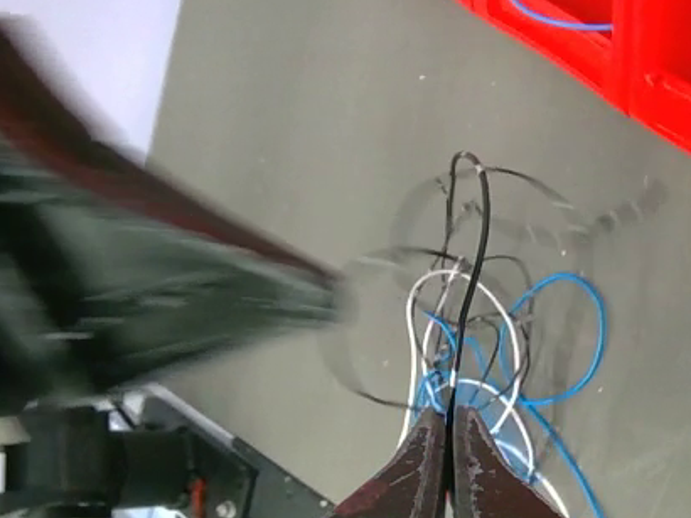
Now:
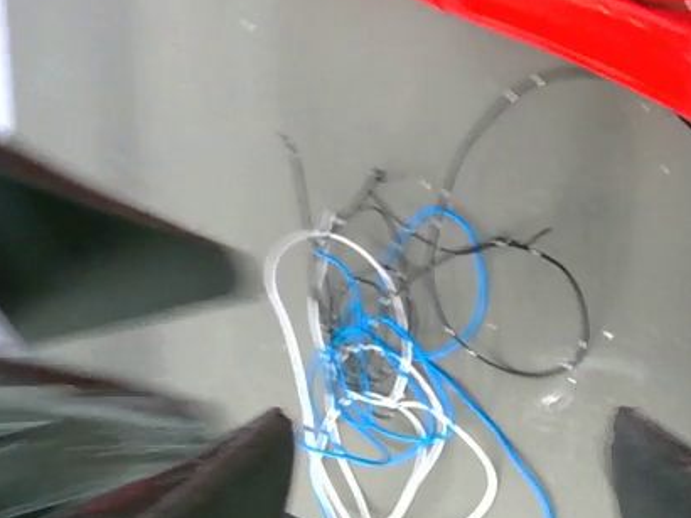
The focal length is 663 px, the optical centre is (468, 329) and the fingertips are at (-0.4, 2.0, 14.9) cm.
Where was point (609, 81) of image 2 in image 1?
out of view
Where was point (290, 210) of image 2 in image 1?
[433, 245]
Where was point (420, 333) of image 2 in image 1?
[528, 380]
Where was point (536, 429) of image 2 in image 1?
[622, 488]
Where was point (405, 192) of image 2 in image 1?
[543, 254]
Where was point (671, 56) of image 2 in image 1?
out of view
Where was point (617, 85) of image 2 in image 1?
out of view
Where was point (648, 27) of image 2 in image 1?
out of view
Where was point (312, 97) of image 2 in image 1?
[474, 152]
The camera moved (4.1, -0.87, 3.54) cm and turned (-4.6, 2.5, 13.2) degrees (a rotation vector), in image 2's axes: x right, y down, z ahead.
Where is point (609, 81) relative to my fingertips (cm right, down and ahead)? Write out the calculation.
Same point in image 1: out of view, so can't triangulate
Depth by eye ≈ 24.1 cm
Right of the camera = (x - centre x) × depth / focal length = (609 - 468) × 24.1 / 663 = 5.1 cm
Down from the camera = (y - centre y) × depth / focal length = (81 - 329) × 24.1 / 663 = -9.0 cm
From the fingertips = (right, down, depth) - fingertips = (5.1, -9.0, 24.1) - (-0.4, 2.0, 14.9) = (5.5, -11.0, 9.2) cm
Between the fingers? no
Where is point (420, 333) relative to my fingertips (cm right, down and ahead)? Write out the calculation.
Same point in image 1: (528, 380)
Lens distortion: small
With the camera's turn undone = (528, 380) rotated by (4.6, -2.5, -13.2) degrees = (503, 315)
Parallax in x = 503 - 420 = 83 px
Pixels from centre = 503 - 468 = 35 px
Depth = (focal length × move right - pixels from centre × move ahead) / parallax = (663 × 4.1 - 35 × 3.54) / 83 = (2718.3 - 123.9) / 83 = 2594.4 / 83 = 31.3 cm
Right of the camera = (x - centre x) × depth / focal length = (420 - 468) × 31.3 / 663 = -2.3 cm
Down from the camera = (y - centre y) × depth / focal length = (333 - 329) × 31.3 / 663 = 0.2 cm
From the fingertips = (right, down, depth) - fingertips = (-2.3, 0.2, 31.3) - (-0.4, 2.0, 14.9) = (-1.9, -1.8, 16.4) cm
Between the fingers? no
